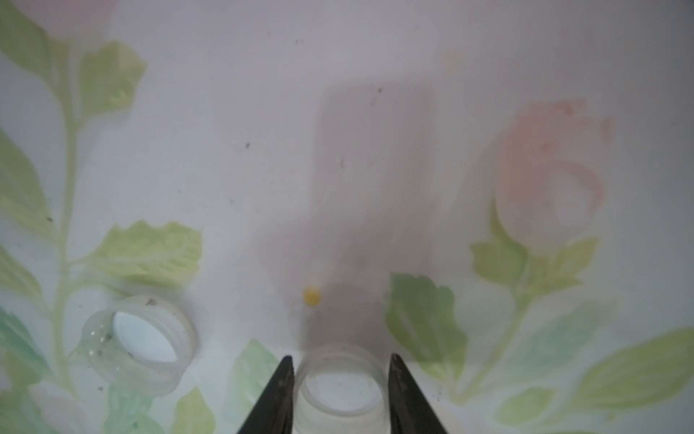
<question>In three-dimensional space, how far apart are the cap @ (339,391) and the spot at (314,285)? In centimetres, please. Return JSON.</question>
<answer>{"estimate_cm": 4.7}</answer>
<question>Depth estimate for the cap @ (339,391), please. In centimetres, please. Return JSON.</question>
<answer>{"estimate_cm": 10.5}</answer>
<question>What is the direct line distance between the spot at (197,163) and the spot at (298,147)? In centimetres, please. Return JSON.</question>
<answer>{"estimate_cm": 3.6}</answer>
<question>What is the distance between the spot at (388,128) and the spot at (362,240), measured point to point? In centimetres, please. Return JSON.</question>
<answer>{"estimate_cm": 3.5}</answer>
